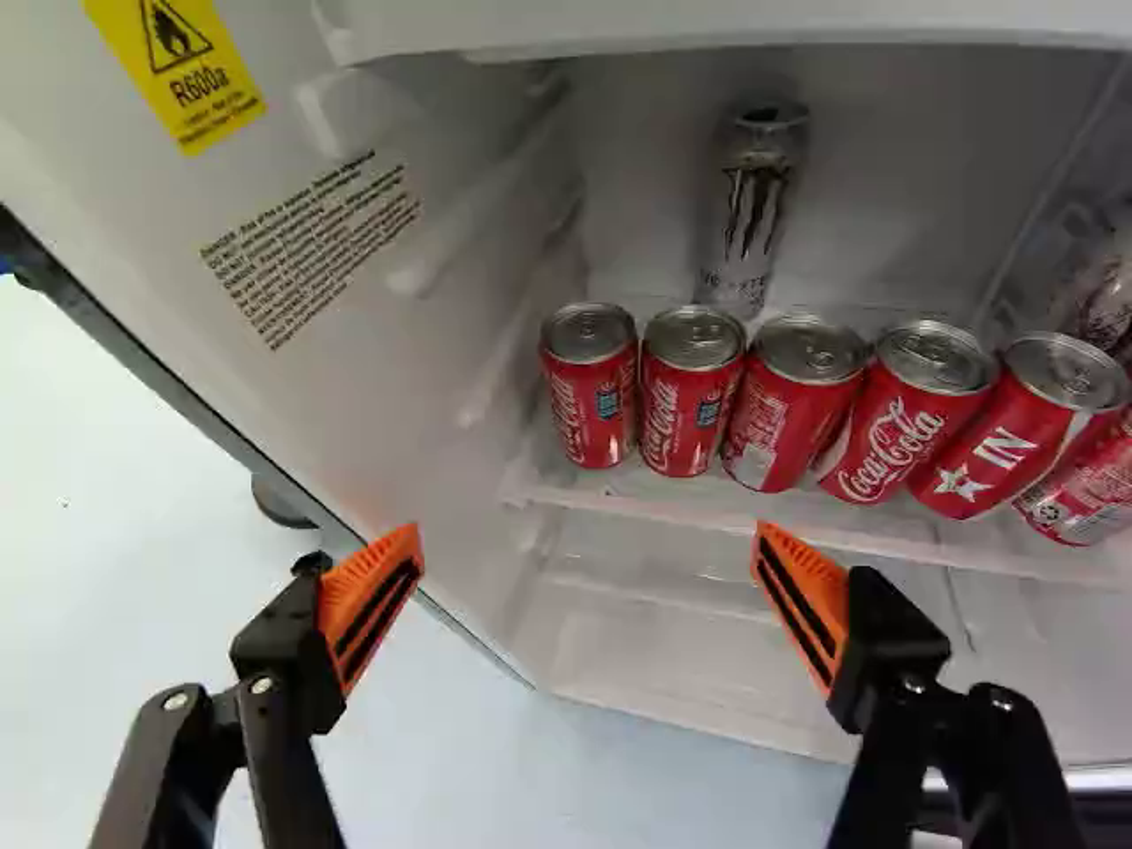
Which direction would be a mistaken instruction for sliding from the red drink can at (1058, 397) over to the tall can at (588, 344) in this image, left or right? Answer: right
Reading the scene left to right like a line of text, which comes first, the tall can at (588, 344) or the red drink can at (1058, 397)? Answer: the tall can
